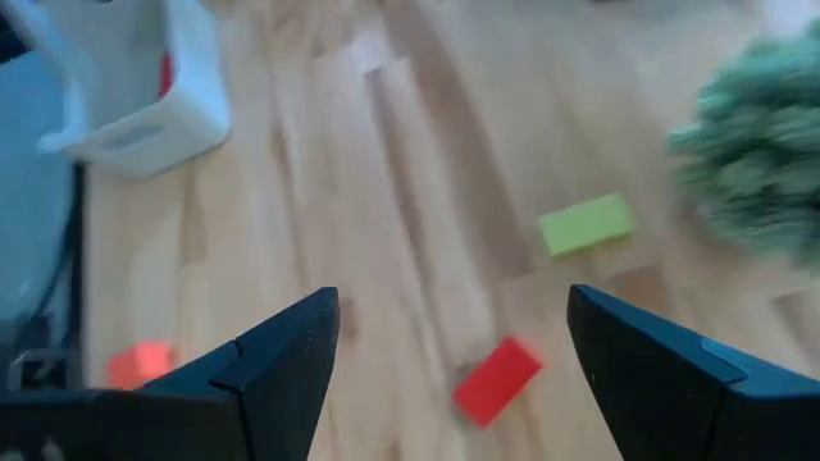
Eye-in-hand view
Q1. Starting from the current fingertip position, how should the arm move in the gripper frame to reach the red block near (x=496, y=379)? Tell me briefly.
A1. That's 4.2cm right, 13.8cm down and 13.3cm forward.

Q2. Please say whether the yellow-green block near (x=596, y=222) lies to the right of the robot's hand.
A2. yep

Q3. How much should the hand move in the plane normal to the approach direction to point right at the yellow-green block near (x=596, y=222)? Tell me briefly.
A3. It's 11.7cm right and 4.3cm down.

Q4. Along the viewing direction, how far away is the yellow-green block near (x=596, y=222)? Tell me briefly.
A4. About 29.8cm from the camera.

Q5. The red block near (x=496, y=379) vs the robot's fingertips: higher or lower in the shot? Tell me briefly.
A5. The red block near (x=496, y=379) is lower in the shot.

